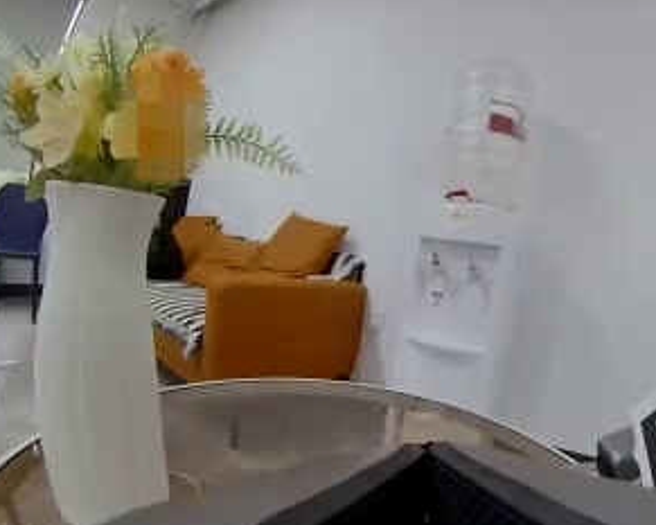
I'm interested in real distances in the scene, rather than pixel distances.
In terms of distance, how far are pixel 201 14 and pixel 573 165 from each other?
3851 mm

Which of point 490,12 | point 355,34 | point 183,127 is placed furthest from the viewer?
point 355,34

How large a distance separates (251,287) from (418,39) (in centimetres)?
133.7

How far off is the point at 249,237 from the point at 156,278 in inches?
22.47

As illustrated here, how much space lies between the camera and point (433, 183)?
1.293m

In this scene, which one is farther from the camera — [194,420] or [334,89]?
[334,89]

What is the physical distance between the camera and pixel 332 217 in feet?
5.431

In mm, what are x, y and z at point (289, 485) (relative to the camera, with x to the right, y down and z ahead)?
(-12, 57, 81)

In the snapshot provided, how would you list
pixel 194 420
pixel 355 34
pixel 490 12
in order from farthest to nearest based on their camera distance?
pixel 355 34, pixel 490 12, pixel 194 420

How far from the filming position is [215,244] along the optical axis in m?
2.040

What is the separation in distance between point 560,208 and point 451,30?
0.968 meters

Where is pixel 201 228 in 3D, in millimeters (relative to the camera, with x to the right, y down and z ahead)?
(-834, -220, 2282)

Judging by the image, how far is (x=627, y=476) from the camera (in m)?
0.098

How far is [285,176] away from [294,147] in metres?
0.171

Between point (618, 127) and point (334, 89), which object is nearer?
point (618, 127)

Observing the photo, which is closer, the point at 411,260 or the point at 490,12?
the point at 411,260

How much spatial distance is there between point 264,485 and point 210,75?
3352mm

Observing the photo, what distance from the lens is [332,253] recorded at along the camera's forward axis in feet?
5.073

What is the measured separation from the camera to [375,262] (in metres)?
1.464

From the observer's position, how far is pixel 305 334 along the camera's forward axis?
125.3cm

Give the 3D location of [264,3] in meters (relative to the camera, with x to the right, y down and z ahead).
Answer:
(-0.605, -2.041, 2.416)

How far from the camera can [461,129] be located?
95.0 cm

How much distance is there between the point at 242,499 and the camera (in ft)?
0.252
